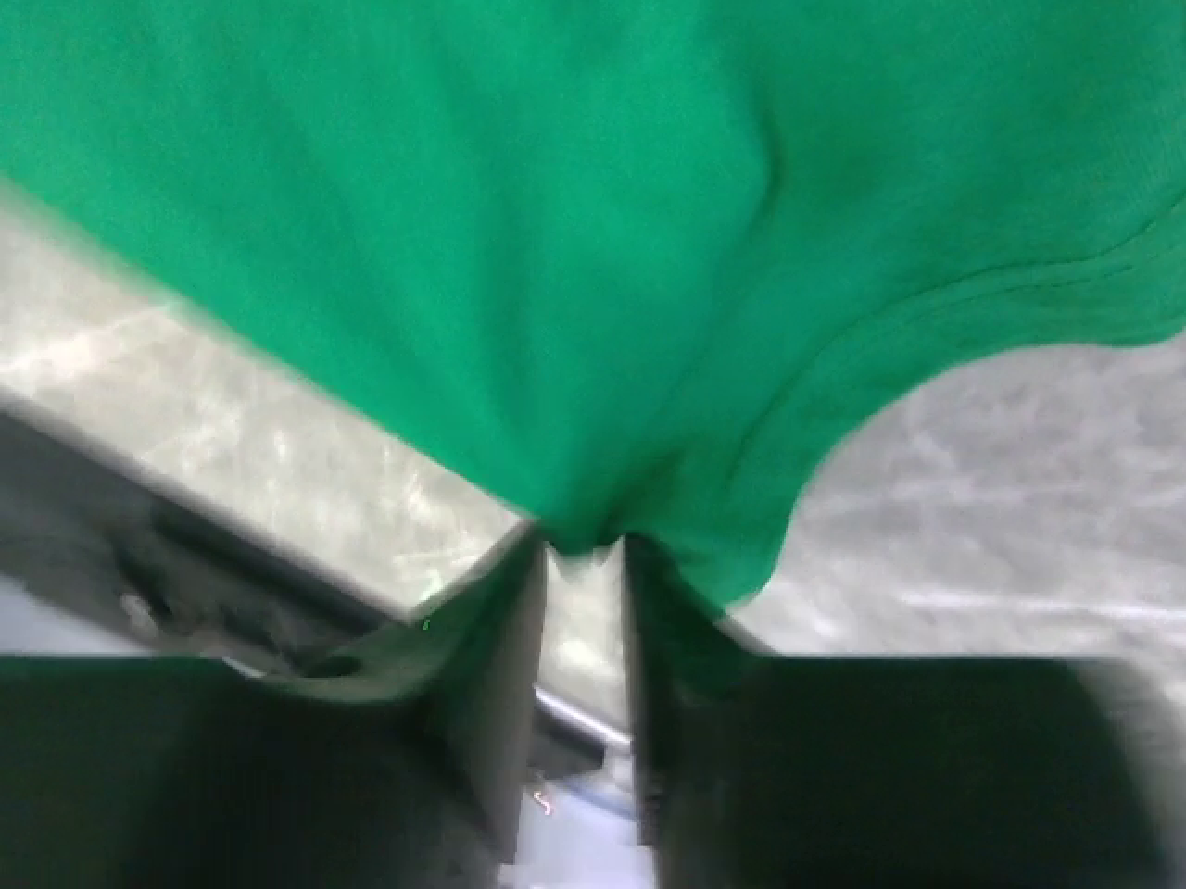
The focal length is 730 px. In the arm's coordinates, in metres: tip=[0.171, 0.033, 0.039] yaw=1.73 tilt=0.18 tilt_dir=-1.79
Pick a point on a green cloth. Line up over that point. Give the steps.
Green cloth: pixel (619, 250)
Where the gripper would land: (593, 483)
Offset right in the picture: about 0.003 m
Offset up in the picture: about 0.048 m
Picture right, in the arm's axes = (cos(yaw), sin(yaw)) = (cos(1.73), sin(1.73)) = (-0.159, 0.987)
Picture up, in the arm's axes = (-sin(yaw), cos(yaw)) = (-0.987, -0.159)
Move = offset right * picture right + offset up * picture up = 0.003 * (-0.159, 0.987) + 0.048 * (-0.987, -0.159) = (-0.048, -0.005) m
Goal = tip + move = (0.171, 0.033) + (-0.048, -0.005) = (0.123, 0.028) m
Distance to move = sqrt((-0.048)^2 + (-0.005)^2) = 0.048 m
Already lined up (within 0.02 m)? 0.048 >= 0.02, so no
